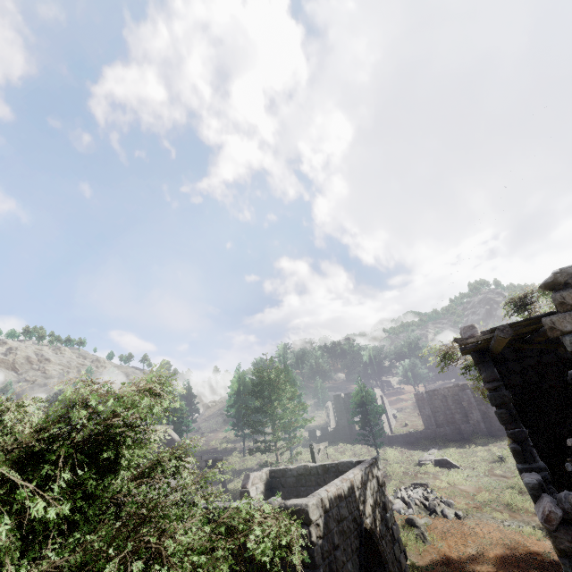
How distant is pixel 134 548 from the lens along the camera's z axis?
12.2 ft

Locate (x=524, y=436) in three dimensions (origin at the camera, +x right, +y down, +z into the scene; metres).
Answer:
(6.17, 3.90, 7.41)

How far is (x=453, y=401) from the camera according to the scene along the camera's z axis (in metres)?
34.9

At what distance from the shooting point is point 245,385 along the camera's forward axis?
1663 inches

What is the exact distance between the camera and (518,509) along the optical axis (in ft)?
56.3

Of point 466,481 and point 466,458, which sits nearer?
point 466,481

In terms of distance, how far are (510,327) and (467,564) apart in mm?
13098

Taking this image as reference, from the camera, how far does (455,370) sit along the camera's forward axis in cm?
7744

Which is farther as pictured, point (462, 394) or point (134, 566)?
point (462, 394)

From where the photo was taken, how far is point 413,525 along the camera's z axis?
15.4 metres

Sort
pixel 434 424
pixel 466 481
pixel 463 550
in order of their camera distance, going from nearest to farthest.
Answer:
pixel 463 550
pixel 466 481
pixel 434 424

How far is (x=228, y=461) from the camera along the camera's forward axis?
37125mm

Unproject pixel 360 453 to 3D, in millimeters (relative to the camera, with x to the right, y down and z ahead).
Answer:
(8350, 18750, 32000)

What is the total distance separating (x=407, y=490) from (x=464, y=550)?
7.69 meters

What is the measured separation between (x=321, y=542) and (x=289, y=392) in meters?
18.7

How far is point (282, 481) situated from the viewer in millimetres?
13523

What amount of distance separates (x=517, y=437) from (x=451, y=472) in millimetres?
21856

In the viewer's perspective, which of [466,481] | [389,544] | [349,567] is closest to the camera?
[349,567]

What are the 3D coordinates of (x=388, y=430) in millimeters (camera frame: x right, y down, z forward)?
(14357, 20251, 40125)

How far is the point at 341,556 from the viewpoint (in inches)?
299

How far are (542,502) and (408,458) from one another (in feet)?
93.0

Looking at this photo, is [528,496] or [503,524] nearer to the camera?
[503,524]

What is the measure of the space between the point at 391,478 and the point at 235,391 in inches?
936
